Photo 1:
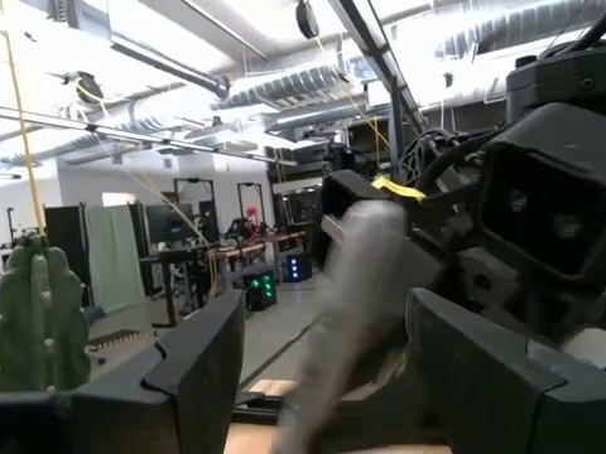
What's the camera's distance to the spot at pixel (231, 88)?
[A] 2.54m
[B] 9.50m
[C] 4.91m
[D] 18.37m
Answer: C
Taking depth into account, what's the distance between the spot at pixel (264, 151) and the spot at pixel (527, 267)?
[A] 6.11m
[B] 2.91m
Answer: A
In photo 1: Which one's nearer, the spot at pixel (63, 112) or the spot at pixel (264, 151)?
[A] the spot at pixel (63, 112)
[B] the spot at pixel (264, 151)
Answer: A
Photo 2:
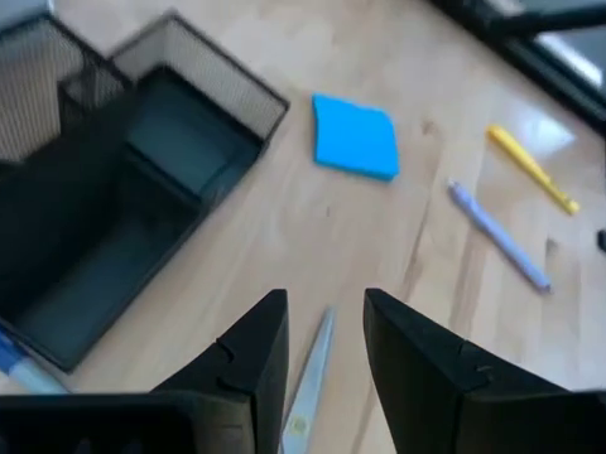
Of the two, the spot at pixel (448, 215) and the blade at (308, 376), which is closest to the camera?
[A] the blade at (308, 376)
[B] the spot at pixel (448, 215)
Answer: A
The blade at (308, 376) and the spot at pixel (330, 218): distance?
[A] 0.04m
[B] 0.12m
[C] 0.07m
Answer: B
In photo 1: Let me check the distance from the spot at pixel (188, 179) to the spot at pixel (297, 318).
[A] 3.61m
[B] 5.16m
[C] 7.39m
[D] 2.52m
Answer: D
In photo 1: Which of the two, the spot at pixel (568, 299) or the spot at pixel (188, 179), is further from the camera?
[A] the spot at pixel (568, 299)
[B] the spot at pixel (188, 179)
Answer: B
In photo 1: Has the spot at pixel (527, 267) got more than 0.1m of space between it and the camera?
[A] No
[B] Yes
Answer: B
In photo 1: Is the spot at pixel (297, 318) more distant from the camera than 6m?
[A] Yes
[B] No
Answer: B
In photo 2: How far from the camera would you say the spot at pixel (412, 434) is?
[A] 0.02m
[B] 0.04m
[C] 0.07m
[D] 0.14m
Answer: C
